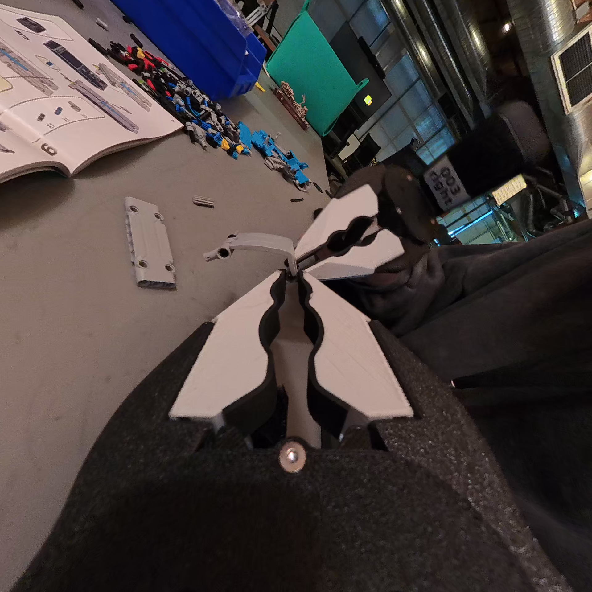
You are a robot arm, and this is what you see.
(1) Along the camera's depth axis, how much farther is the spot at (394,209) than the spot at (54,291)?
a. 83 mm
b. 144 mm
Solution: a
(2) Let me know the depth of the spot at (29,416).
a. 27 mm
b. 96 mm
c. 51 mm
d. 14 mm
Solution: b
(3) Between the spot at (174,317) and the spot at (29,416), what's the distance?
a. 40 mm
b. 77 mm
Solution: b
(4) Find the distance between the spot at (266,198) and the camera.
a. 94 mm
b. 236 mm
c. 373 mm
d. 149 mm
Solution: c
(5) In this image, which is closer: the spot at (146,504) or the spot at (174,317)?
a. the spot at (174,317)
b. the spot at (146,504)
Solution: b
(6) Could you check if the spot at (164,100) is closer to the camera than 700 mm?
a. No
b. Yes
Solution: b
